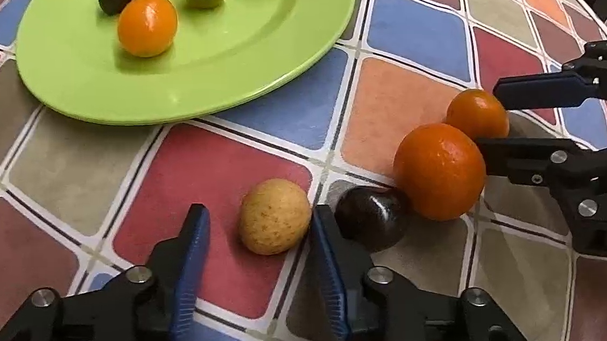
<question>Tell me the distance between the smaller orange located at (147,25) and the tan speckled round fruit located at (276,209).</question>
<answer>Approx. 0.106 metres.</answer>
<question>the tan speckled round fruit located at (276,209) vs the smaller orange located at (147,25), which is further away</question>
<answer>The smaller orange.</answer>
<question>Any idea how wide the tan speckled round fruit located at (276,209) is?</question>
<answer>Approx. 0.025 metres.</answer>
